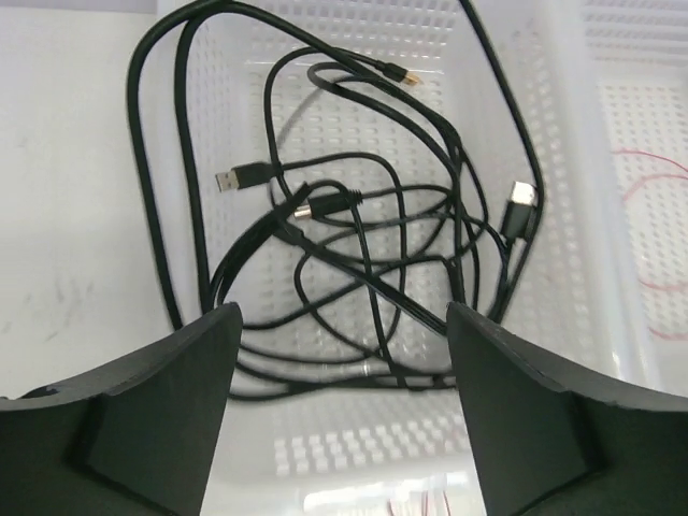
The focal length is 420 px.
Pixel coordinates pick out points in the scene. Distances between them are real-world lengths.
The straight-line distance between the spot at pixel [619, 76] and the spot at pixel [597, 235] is 26.5 centimeters.
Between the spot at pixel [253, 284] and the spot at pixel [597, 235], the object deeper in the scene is the spot at pixel [253, 284].
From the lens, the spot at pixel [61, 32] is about 32.9 centimeters away.
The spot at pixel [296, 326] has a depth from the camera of 31.7 centimeters.
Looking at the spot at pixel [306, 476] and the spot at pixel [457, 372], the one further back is the spot at pixel [306, 476].
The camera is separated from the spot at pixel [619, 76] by 42.6 centimeters.
